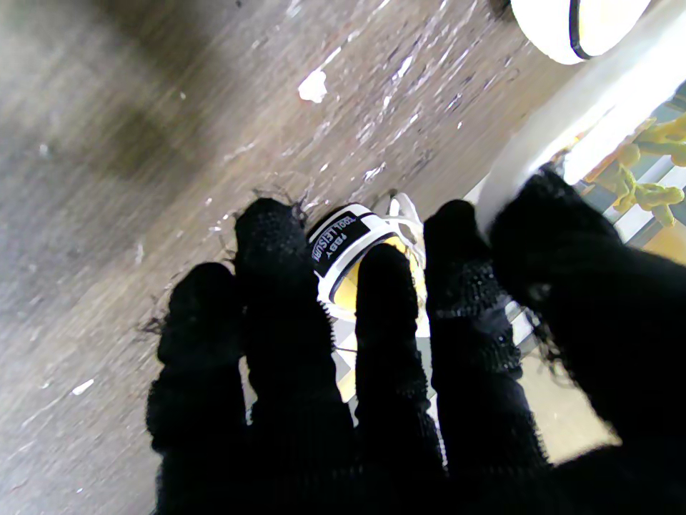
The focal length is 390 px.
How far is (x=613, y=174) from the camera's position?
18.78 inches

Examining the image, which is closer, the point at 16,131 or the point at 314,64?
the point at 16,131

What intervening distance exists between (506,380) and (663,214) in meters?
0.495

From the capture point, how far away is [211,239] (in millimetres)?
176

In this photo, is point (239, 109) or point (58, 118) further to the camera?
point (239, 109)

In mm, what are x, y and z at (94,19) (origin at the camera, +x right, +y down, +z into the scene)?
(-50, -48, 81)

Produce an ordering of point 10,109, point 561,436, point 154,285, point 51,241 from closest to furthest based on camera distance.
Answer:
1. point 10,109
2. point 51,241
3. point 154,285
4. point 561,436

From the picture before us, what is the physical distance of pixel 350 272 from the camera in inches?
9.37

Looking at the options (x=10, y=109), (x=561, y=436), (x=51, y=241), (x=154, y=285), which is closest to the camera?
(x=10, y=109)

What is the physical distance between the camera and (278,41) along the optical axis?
11.8 cm

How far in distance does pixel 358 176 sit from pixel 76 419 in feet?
0.675

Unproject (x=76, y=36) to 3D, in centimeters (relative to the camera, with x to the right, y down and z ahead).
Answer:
(-5.3, -4.4, 8.0)

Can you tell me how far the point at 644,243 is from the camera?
456mm

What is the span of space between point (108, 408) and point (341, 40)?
233 mm

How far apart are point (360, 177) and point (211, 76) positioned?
142mm

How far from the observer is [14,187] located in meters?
0.095

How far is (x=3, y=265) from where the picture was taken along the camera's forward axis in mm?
108

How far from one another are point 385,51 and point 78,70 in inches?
4.49

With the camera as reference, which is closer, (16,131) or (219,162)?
(16,131)

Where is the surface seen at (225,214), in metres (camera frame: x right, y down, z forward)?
(-0.050, -0.018, 0.169)

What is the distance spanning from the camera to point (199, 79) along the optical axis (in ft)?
0.358

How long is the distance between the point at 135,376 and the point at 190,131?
0.549ft

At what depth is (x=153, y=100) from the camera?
104 mm
